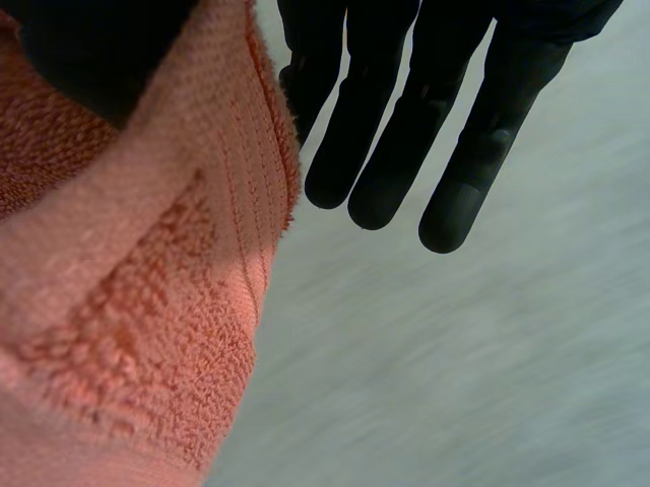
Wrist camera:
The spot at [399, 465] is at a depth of 52.2 cm.
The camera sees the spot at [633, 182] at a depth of 47.3 cm.
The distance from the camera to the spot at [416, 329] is 49.7 cm.
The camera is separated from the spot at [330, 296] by 49.1 cm.
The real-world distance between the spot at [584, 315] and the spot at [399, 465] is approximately 30.4 cm.
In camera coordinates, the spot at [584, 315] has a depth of 49.4 cm.
